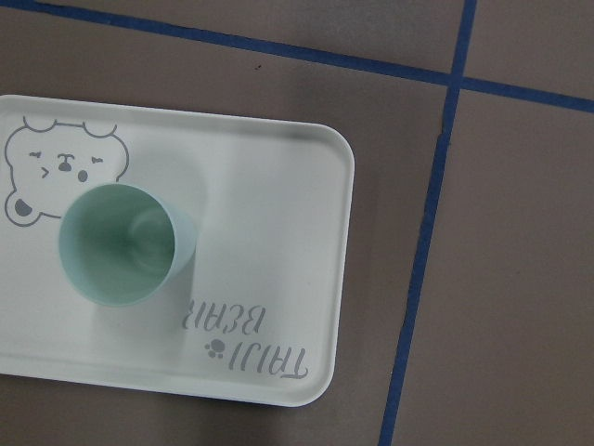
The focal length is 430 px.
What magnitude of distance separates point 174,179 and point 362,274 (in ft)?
0.562

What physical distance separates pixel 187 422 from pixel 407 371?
0.601ft

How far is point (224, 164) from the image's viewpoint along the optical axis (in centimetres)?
34.9

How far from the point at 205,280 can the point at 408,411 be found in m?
0.195

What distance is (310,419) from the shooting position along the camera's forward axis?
1.135 ft

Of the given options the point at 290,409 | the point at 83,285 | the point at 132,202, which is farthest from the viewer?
the point at 290,409

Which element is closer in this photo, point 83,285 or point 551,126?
point 83,285

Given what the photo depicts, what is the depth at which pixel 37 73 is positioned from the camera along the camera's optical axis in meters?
0.354

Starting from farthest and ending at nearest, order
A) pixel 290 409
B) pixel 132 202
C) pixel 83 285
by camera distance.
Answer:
pixel 290 409 → pixel 132 202 → pixel 83 285

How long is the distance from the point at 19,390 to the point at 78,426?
0.187ft

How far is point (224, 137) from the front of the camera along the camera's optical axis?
1.144ft

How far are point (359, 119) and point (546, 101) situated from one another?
0.497ft

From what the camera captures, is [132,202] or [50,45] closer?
[132,202]

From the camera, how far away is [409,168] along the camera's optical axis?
13.68 inches

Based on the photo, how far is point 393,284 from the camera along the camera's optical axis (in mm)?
347

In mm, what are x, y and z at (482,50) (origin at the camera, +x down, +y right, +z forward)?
(-139, 150, 349)

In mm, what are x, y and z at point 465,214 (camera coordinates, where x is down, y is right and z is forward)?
(-6, 135, 347)

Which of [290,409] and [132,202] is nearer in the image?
[132,202]

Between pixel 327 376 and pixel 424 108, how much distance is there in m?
0.229

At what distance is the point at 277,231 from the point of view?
0.347 metres

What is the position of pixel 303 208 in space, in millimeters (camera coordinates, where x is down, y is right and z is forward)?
(-11, 5, 346)

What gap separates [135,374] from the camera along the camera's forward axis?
1.133 feet

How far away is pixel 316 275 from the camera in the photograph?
1.134ft
